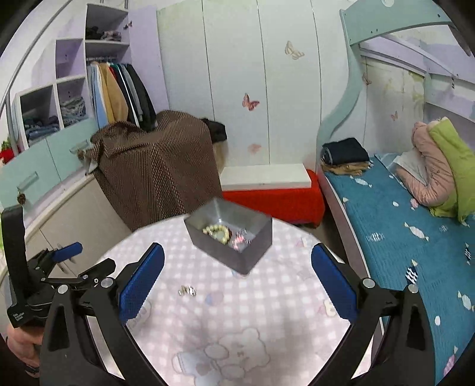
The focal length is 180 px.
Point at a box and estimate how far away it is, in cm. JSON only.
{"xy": [218, 210], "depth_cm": 40.9}
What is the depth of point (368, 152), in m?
1.202
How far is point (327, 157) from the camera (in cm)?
108.6
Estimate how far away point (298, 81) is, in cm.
105.2
